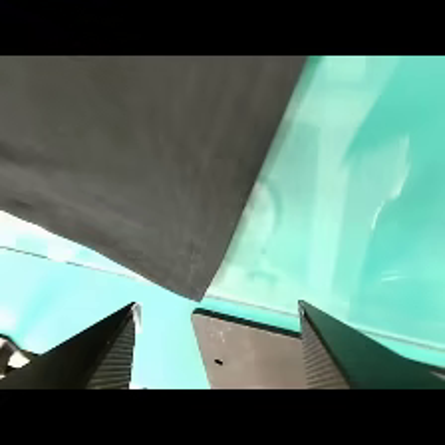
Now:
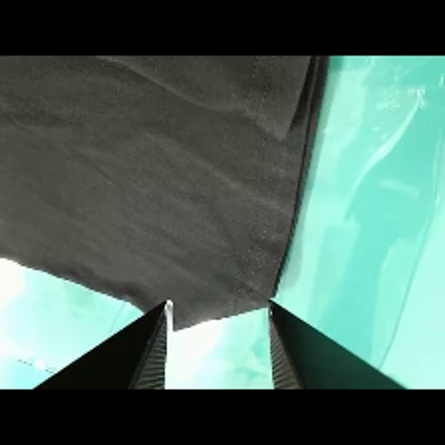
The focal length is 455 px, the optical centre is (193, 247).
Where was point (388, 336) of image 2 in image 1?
out of view
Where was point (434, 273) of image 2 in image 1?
out of view
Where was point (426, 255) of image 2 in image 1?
out of view
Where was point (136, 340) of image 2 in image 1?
on the gripper
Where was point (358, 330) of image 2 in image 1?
out of view
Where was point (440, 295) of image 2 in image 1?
out of view
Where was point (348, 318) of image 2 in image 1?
out of view
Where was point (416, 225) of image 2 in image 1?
out of view
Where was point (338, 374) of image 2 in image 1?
on the gripper
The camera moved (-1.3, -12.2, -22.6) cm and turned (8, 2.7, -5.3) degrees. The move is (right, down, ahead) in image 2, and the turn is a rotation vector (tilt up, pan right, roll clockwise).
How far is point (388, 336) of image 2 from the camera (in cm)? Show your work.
Same point in image 1: out of view, so can't triangulate
Estimated depth ≈ 30.8 cm
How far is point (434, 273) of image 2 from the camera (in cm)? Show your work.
Same point in image 1: out of view, so can't triangulate
Estimated depth ≈ 26.5 cm
